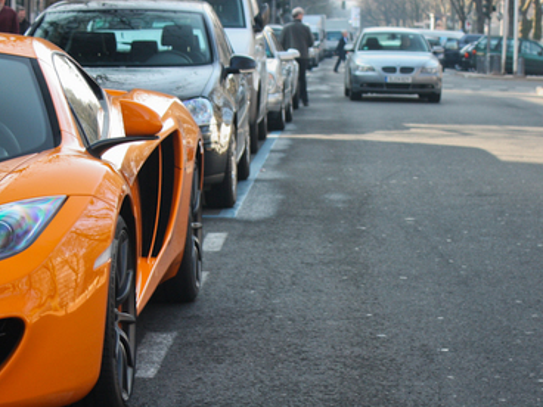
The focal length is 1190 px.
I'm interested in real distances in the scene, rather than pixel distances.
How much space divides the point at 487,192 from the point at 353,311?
4925 mm

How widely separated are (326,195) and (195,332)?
4.92 metres

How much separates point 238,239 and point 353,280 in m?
1.54

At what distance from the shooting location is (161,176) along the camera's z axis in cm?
524

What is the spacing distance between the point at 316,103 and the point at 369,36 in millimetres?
2309

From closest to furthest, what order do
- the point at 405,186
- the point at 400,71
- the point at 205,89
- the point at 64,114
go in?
the point at 64,114
the point at 205,89
the point at 405,186
the point at 400,71

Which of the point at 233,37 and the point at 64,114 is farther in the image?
the point at 233,37

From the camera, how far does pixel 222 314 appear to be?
5.78 metres

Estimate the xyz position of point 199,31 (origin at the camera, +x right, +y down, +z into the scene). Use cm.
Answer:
(-59, -141, 975)

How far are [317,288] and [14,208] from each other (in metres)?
2.98

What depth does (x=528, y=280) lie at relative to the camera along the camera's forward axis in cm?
665

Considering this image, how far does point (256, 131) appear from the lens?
533 inches

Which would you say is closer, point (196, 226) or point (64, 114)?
point (64, 114)

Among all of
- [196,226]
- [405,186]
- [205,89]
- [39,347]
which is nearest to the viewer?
[39,347]

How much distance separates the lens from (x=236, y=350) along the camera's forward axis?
510cm

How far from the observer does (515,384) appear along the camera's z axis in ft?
15.1

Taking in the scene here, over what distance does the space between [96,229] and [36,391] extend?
1.84ft

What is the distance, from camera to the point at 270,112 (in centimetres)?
1696

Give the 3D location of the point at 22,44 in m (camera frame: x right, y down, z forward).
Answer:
(-1.00, -0.64, 4.80)

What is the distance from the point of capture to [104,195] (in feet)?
13.0

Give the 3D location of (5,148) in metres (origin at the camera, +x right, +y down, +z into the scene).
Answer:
(-0.93, -0.19, 4.19)

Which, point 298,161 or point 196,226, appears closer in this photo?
point 196,226

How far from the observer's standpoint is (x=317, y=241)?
7912 mm
